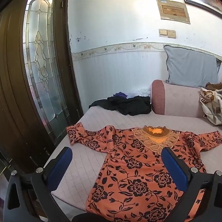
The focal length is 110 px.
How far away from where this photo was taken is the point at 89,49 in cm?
101.2

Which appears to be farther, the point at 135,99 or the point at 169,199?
the point at 135,99

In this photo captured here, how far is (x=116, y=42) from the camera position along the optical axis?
896 mm

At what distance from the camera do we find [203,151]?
355 mm

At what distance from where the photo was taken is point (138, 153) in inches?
17.15

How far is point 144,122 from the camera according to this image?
0.657 meters

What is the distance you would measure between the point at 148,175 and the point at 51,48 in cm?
116.3

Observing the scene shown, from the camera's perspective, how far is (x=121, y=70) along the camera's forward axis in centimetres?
103.2

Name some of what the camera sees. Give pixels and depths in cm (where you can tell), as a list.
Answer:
- wooden glass door (30,76)
- pink armrest (171,99): 70.3 cm
- orange blouse (133,167): 36.9 cm
- pale quilted seat (85,153): 47.3 cm

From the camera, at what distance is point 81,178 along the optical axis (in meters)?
0.351

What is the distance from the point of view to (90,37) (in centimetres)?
93.4

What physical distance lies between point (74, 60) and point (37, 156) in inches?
41.68

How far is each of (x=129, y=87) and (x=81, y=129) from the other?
2.368 ft

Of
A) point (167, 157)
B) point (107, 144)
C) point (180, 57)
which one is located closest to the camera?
point (167, 157)

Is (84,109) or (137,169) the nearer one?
(137,169)

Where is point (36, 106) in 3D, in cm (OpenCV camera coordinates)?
(-60.5, -4.8, 70.5)

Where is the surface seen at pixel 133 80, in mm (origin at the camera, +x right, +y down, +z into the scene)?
(225, -309, 1033)

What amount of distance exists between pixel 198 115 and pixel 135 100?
54.3 centimetres
